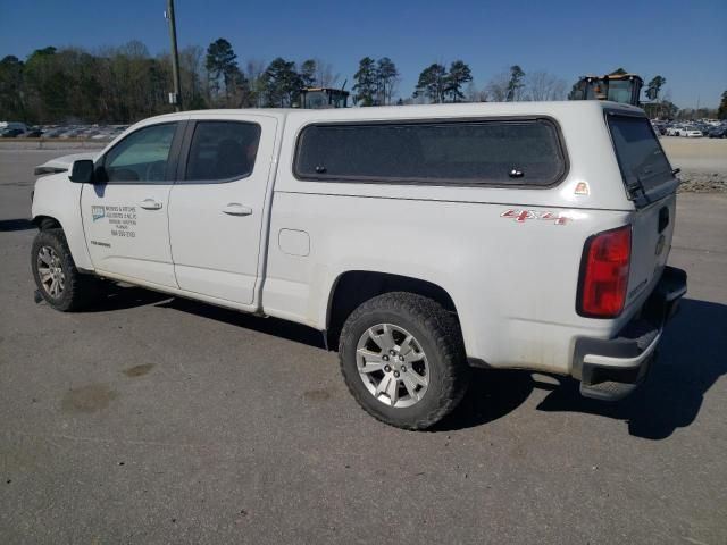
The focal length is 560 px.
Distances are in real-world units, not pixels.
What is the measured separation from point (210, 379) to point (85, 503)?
1371 mm

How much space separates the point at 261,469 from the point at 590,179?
86.7 inches

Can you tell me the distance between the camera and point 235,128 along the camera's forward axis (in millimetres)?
4027

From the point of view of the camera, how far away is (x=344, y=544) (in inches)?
95.9

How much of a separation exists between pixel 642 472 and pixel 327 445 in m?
1.68

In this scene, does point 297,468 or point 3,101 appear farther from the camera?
point 3,101

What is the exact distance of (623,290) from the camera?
8.70 ft

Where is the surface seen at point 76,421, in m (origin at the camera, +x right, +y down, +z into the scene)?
(-1.75, 0.91, 3.40)

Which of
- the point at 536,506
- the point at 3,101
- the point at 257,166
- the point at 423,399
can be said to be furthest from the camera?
the point at 3,101

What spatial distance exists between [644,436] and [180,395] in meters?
2.92

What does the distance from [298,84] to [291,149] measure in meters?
29.6

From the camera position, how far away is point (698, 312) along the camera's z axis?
5.38 m

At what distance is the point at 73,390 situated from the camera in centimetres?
380

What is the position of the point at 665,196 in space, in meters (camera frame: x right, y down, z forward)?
(1.77, -0.44, 3.28)

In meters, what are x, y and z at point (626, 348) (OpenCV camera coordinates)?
(1.27, 0.36, 2.68)

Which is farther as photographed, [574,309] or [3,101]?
[3,101]

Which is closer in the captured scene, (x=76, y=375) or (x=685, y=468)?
(x=685, y=468)

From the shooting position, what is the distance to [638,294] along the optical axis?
302 centimetres

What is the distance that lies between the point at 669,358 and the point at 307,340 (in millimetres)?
2900

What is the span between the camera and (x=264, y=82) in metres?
58.3

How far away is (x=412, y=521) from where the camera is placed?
2570 mm

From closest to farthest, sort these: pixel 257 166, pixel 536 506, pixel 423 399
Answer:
pixel 536 506
pixel 423 399
pixel 257 166

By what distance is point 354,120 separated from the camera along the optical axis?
3.47m
